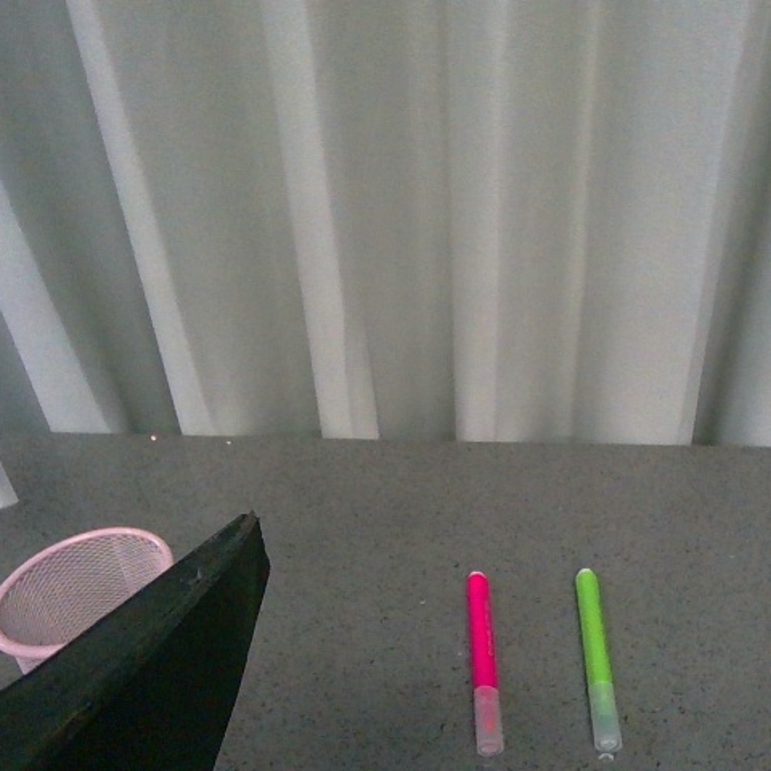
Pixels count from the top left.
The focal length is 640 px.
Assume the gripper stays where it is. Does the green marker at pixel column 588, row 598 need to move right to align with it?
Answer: Nope
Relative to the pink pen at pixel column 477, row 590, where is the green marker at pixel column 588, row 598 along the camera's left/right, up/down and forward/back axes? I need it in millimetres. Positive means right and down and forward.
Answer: 79, 4, -7
